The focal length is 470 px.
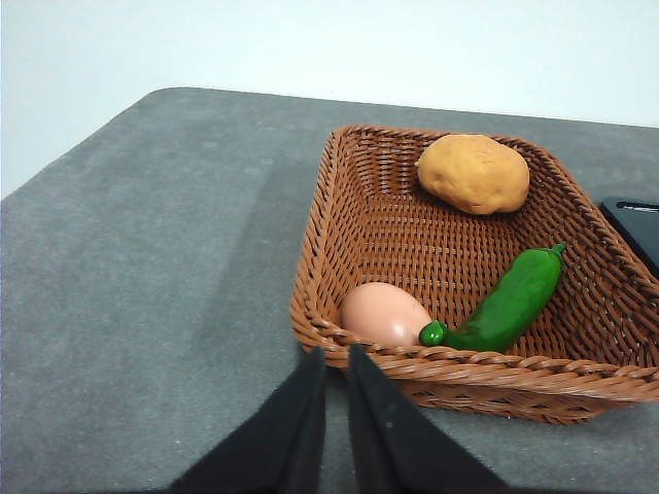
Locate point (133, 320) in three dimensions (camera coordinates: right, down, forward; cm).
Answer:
(-12.6, 4.5, 29.0)

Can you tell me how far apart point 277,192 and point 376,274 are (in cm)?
15.7

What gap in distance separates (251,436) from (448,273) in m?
0.278

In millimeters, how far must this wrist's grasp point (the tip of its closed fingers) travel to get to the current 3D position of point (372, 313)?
122

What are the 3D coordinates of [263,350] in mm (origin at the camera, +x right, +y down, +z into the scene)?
(-44, 61, 278)

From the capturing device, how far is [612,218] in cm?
44.3

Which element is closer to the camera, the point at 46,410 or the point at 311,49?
the point at 46,410

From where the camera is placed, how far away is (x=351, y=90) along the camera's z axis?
703 mm

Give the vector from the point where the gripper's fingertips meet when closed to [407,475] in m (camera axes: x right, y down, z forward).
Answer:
(0.009, 0.004, -0.055)

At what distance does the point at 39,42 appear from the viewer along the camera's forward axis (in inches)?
25.87

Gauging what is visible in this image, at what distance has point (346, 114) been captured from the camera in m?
0.662

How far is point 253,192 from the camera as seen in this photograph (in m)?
0.442

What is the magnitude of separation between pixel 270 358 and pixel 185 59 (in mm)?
562

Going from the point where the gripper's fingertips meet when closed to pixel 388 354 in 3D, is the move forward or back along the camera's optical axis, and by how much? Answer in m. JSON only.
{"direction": "forward", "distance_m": 0.086}

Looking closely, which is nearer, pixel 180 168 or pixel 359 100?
pixel 180 168

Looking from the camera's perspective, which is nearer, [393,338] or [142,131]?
[393,338]

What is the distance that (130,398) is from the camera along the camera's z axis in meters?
0.243

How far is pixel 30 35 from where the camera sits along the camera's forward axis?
0.651 m

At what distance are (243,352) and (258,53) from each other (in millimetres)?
530

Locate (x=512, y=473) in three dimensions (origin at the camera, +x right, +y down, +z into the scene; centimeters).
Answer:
(8.4, 10.8, 22.5)

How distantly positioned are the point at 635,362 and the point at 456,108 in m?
0.548

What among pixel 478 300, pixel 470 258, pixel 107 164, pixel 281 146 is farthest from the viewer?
pixel 281 146

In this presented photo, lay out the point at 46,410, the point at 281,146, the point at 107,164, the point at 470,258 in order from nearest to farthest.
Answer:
the point at 46,410 → the point at 470,258 → the point at 107,164 → the point at 281,146

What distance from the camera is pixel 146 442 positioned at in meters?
0.224

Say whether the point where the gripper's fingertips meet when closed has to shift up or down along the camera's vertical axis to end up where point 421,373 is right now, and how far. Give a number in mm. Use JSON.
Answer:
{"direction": "down", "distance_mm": 25}

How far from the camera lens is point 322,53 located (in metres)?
0.674

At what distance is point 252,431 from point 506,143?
0.401 m
